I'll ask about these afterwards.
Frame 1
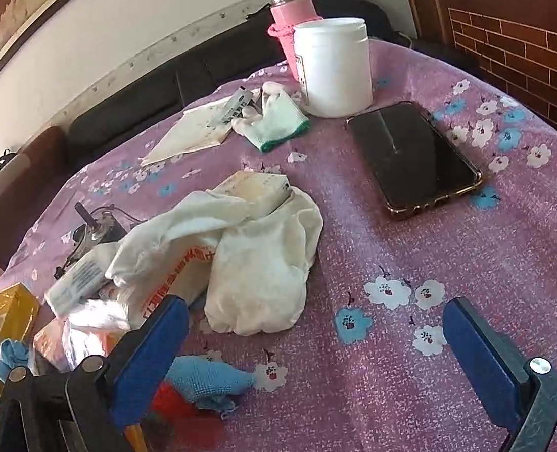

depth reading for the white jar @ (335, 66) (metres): 0.292
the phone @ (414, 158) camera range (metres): 0.227
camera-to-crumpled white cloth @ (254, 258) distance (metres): 0.191
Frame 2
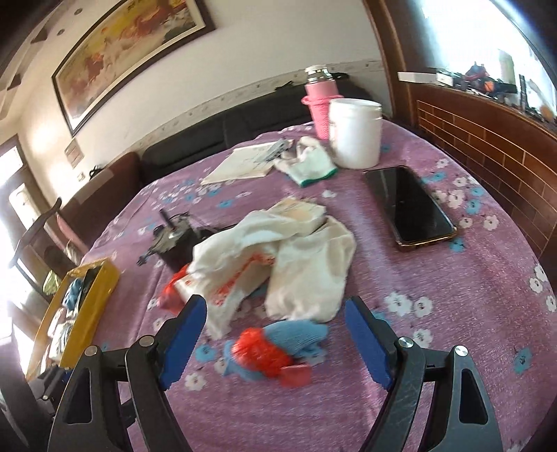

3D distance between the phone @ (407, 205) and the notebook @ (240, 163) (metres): 0.397
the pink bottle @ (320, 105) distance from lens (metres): 0.393
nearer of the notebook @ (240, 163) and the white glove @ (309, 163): white glove
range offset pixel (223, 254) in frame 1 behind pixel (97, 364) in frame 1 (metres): 0.131
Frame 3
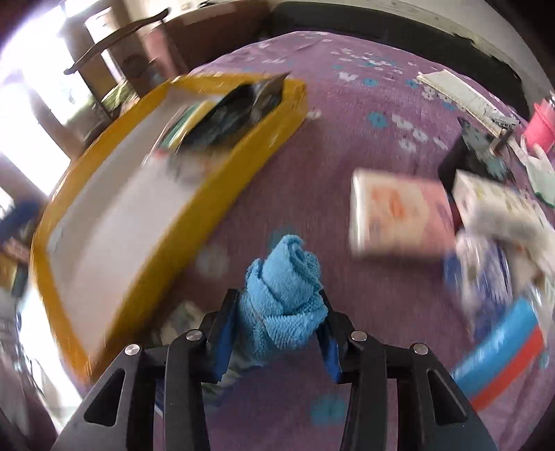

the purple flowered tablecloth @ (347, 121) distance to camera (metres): 0.189
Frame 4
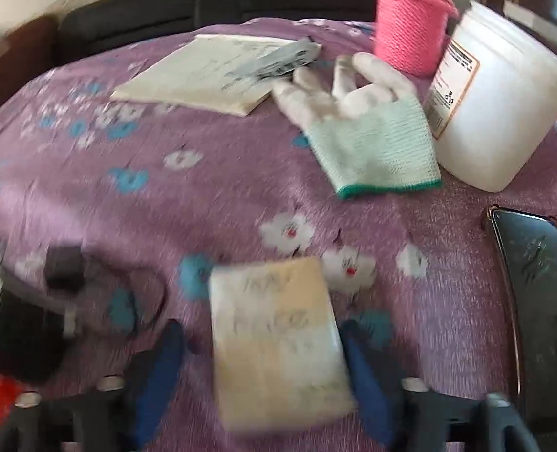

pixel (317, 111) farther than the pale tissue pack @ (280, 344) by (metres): 0.089
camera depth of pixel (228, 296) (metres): 0.115
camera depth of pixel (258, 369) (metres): 0.098
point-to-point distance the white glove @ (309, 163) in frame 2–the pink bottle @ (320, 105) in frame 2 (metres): 0.194
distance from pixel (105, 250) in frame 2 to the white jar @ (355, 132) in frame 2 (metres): 0.597
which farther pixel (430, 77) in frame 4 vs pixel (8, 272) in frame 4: pixel (430, 77) in frame 4
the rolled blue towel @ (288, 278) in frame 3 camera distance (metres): 0.089
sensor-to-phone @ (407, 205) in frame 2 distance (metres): 0.216
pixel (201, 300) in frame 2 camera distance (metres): 0.109
